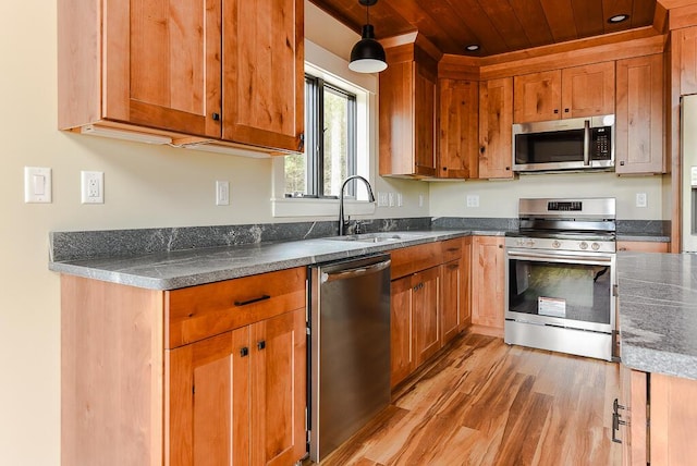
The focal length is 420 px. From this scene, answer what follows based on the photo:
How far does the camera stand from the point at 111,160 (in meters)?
1.65

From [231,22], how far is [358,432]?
1.92m

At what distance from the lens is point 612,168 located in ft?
10.9

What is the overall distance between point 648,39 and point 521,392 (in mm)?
2780

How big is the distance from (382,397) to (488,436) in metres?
0.54

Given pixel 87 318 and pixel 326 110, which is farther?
pixel 326 110

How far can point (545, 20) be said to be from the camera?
121 inches

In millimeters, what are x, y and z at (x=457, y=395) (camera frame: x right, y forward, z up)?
(639, 2471, -951)

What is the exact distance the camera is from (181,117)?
1512 millimetres

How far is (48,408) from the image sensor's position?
1.48 m

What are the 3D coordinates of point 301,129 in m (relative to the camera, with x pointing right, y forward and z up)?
(-0.23, 2.07, 0.51)

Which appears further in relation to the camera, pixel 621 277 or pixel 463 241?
pixel 463 241

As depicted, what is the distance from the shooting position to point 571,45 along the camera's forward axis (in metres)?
3.43

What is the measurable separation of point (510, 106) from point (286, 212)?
2.39 m

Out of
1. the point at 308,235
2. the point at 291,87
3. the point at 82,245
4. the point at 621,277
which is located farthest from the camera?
the point at 308,235

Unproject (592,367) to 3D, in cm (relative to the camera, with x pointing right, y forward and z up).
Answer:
(169, 293, -93)

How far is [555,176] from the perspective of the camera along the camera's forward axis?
380cm

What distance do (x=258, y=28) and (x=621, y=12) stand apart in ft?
8.62

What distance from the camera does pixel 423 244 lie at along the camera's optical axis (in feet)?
8.99

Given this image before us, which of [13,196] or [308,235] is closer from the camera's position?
[13,196]

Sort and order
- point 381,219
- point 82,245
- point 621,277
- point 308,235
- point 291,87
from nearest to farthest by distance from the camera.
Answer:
point 621,277 → point 82,245 → point 291,87 → point 308,235 → point 381,219

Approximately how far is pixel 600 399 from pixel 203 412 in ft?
7.37

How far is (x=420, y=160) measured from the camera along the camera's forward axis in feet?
11.2
